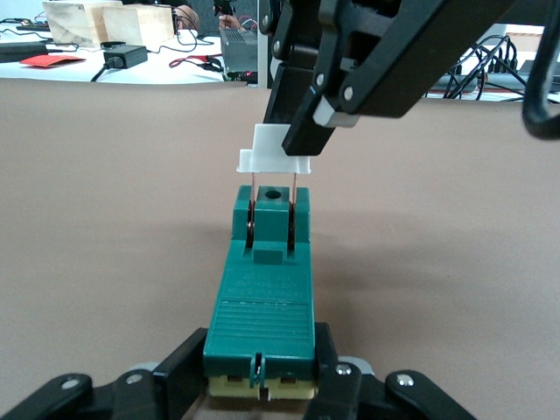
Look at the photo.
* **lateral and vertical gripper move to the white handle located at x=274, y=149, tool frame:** right: 0.2 inches, up: 3.7 inches
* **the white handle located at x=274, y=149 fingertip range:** 3.8 inches
